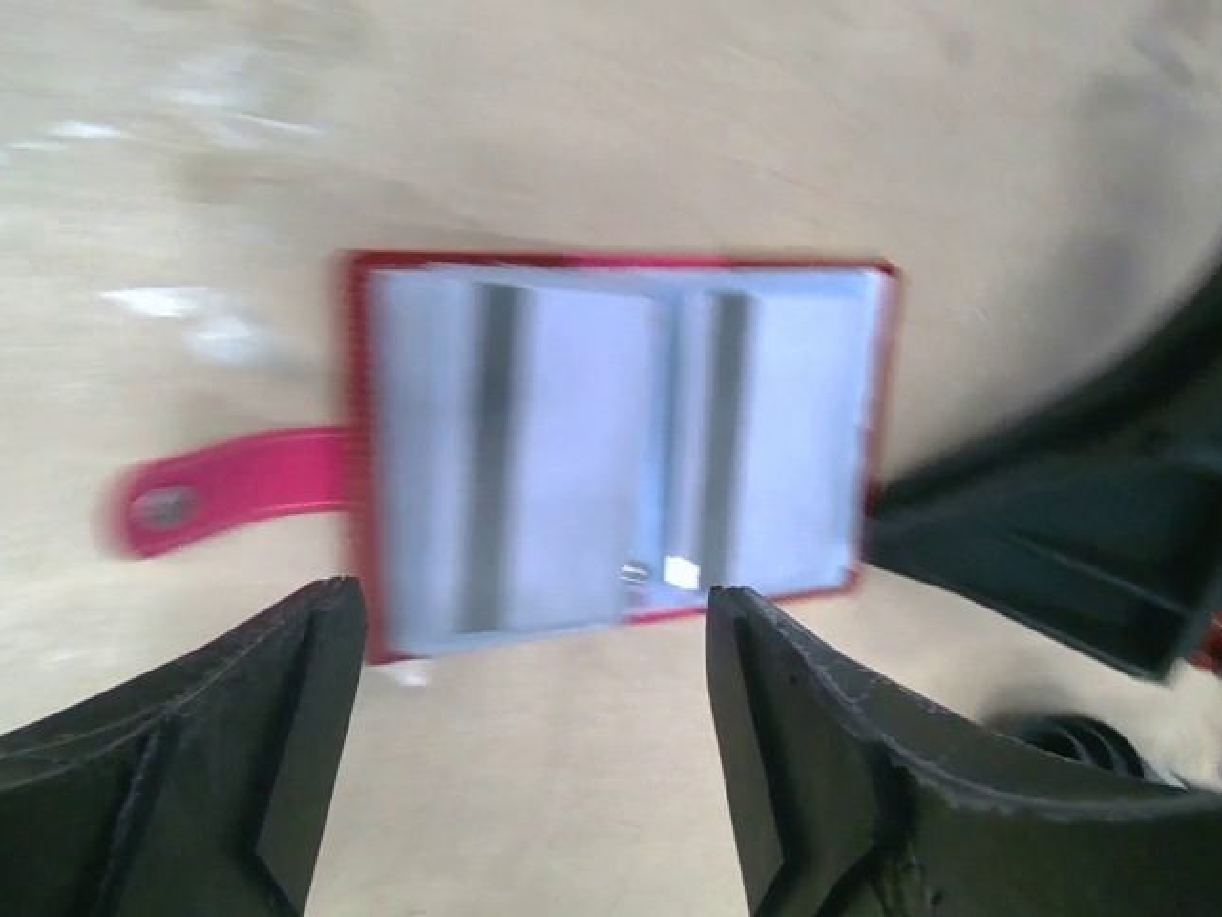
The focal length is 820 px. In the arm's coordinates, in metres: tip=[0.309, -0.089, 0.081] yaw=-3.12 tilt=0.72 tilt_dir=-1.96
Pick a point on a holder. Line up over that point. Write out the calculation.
Holder: at (361, 459)
Spot straight below the gripper: (463, 522)
Error right in the image ≈ -0.022 m
Error up in the image ≈ 0.014 m
Image right, in the arm's axes = (cos(yaw), sin(yaw)) = (cos(-3.12), sin(-3.12)) = (-1.000, -0.022)
Image up, in the arm's axes = (-sin(yaw), cos(yaw)) = (0.022, -1.000)
Move = error right × image right + error up × image up = -0.022 × (-1.000, -0.022) + 0.014 × (0.022, -1.000) = (0.022, -0.014) m
Target = tip + move = (0.309, -0.089) + (0.022, -0.014) = (0.331, -0.103) m
Distance to move = √(0.022² + (-0.014)²) = 0.026 m
Lined up before the move (within 0.02 m)? 0.026 ≥ 0.02, so no
